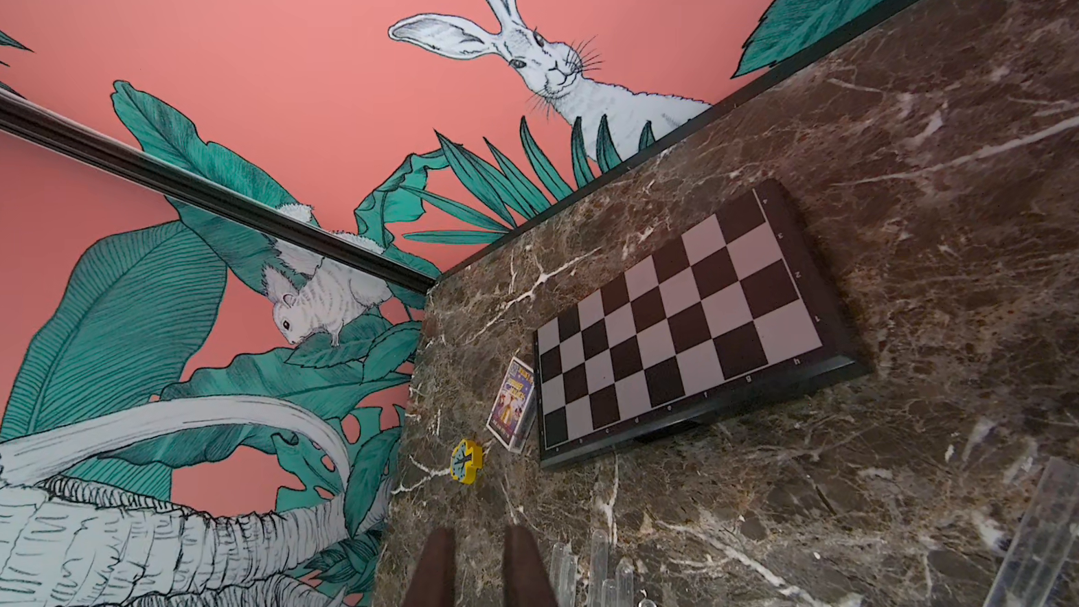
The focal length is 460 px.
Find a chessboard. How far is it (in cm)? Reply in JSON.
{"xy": [719, 329], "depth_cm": 34.7}
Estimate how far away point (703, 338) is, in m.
0.355
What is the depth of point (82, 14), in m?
0.527
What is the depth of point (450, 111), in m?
0.562
